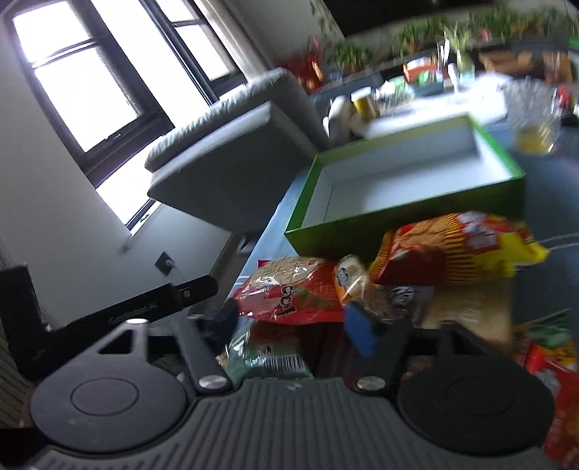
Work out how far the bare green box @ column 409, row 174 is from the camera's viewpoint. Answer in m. About 0.386 meters from the camera.
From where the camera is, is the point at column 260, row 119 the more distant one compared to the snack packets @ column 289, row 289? yes
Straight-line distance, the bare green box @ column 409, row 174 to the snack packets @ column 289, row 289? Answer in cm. 28.0 centimeters or so.
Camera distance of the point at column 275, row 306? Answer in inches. About 9.1 inches.
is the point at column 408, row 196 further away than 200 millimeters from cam yes
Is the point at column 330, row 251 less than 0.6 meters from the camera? yes
